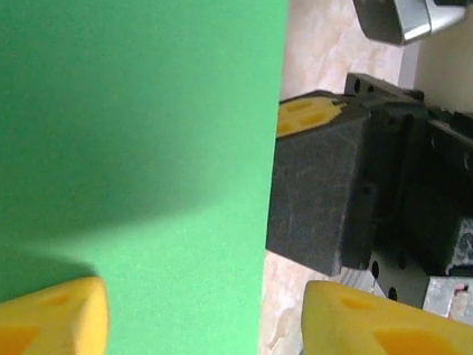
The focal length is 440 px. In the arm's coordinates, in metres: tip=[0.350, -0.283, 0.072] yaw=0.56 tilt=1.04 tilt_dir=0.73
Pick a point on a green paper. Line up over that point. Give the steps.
Green paper: at (73, 27)
Spot straight below the gripper: (154, 280)
Offset right in the image ≈ -0.014 m
Offset up in the image ≈ 0.056 m
Image right, in the arm's axes = (cos(yaw), sin(yaw)) = (cos(0.56), sin(0.56)) = (0.847, 0.531)
Image up, in the arm's axes = (-sin(yaw), cos(yaw)) = (-0.531, 0.847)
Move = offset right * image right + offset up * image up = -0.014 * (0.847, 0.531) + 0.056 * (-0.531, 0.847) = (-0.042, 0.040) m
Target = tip + move = (0.350, -0.283) + (-0.042, 0.040) = (0.308, -0.243) m
Length of the move = sqrt((-0.042)^2 + 0.040^2) = 0.058 m
Lined up already (within 0.02 m)? 0.058 >= 0.02, so no
